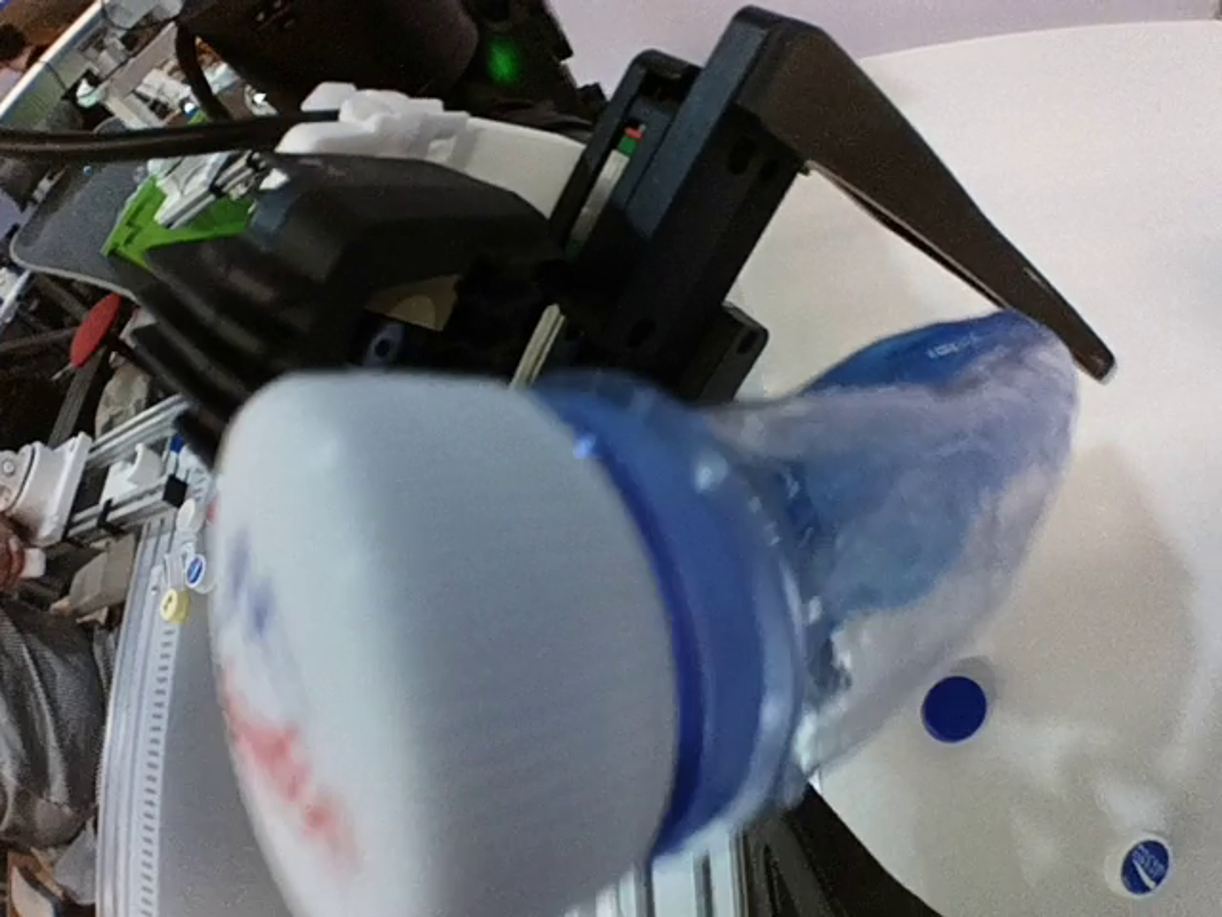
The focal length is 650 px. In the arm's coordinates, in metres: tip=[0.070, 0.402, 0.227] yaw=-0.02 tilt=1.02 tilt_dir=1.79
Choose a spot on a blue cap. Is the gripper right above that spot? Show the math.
Blue cap: at (957, 705)
Spot straight below the gripper: (792, 792)
Error right in the image ≈ 0.080 m
Error up in the image ≈ 0.028 m
Image right, in the arm's axes = (cos(yaw), sin(yaw)) = (cos(-0.02), sin(-0.02)) = (1.000, -0.020)
Image up, in the arm's axes = (-sin(yaw), cos(yaw)) = (0.020, 1.000)
Move = error right × image right + error up × image up = 0.080 × (1.000, -0.020) + 0.028 × (0.020, 1.000) = (0.081, 0.026) m
Target = tip + move = (0.070, 0.402) + (0.081, 0.026) = (0.151, 0.428) m
Distance to move = √(0.081² + 0.026²) = 0.085 m
Lined up (within 0.02 m)? 0.085 ≥ 0.02, so no
